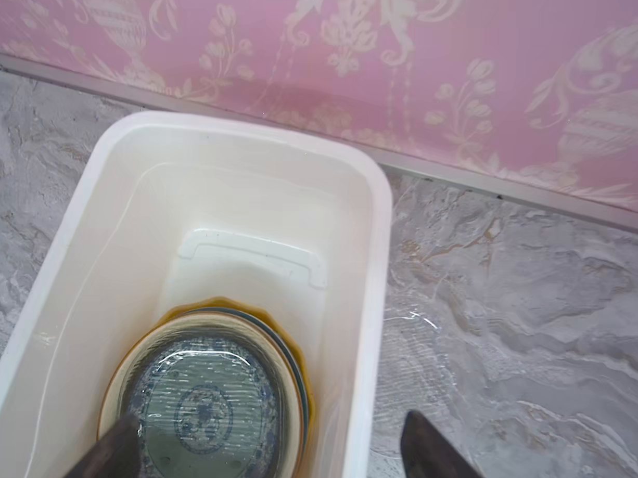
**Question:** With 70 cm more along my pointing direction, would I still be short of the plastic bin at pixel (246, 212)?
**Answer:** nope

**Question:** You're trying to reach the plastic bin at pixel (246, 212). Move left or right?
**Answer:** left

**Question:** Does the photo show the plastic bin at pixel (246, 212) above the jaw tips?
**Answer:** yep

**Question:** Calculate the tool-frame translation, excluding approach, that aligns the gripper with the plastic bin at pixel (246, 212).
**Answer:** left 1.9 cm, then down 6.4 cm

